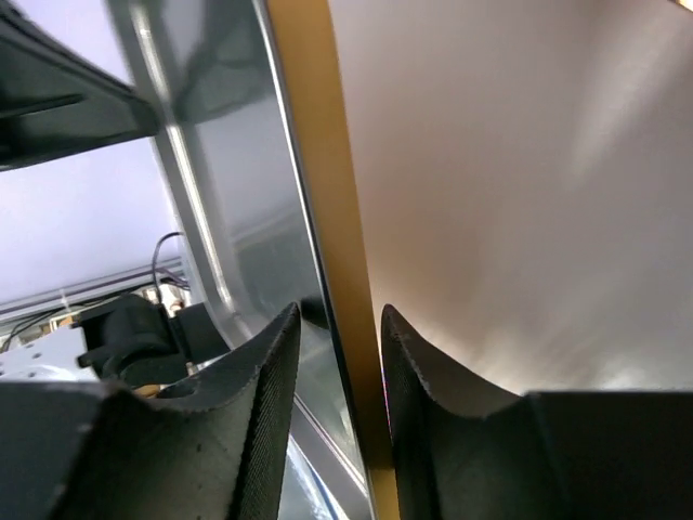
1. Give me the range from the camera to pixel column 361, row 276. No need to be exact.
10 centimetres.
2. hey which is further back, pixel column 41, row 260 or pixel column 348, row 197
Pixel column 41, row 260.
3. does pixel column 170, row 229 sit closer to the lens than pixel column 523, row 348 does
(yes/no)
No.
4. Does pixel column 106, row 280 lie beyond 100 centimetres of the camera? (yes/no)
No.
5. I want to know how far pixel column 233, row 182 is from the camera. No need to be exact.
16 centimetres.
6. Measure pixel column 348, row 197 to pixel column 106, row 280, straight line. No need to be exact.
79 centimetres.
